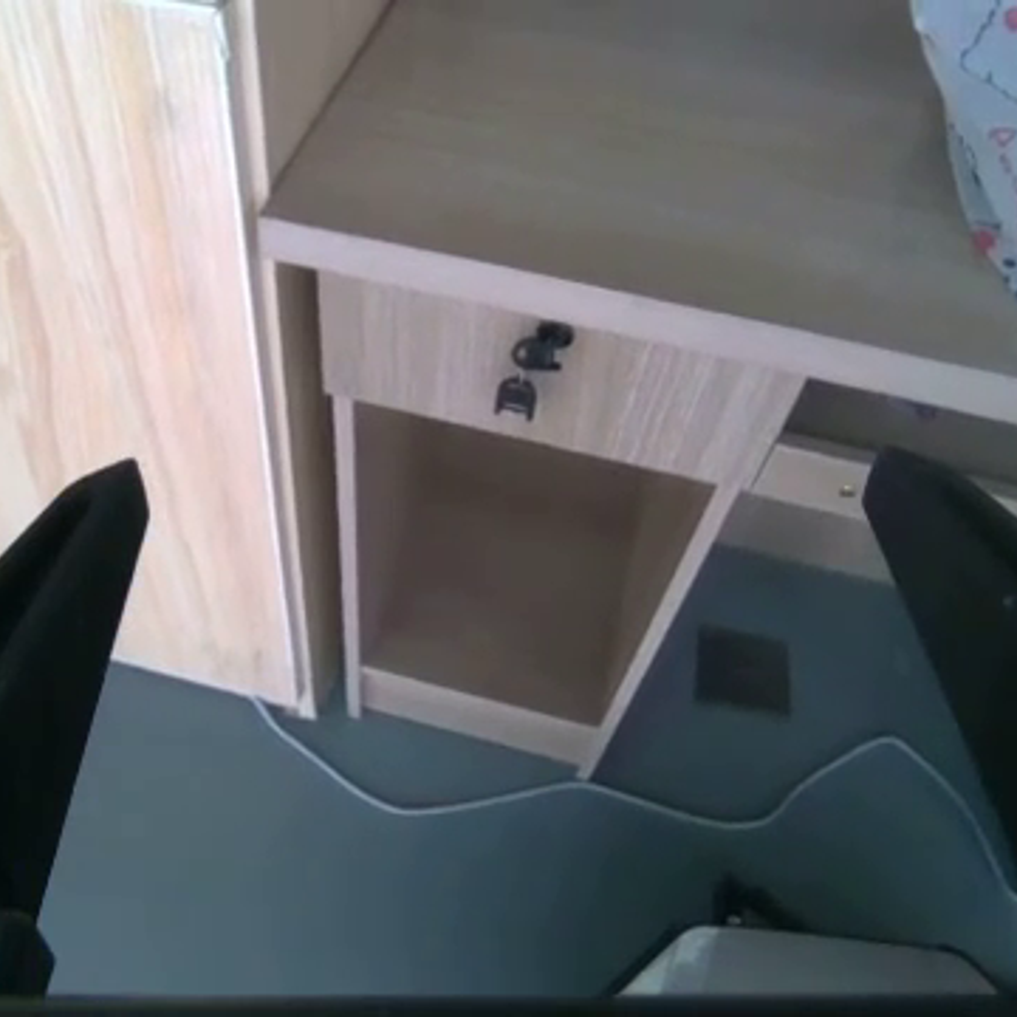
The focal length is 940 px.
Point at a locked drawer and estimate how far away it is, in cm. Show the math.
Position in the image: (645, 405)
Edges: (323, 333), (751, 428)
Size in pixels = sqrt((751 - 323)**2 + (428 - 333)**2) = 438 px
Real size ~ 26.0 cm
Distance from the camera = focal length * real size / size in pixels = 940 * 26.0 / 438 = 55.8 cm
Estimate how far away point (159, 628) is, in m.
0.894
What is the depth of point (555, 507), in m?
1.077
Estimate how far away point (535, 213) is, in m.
0.514
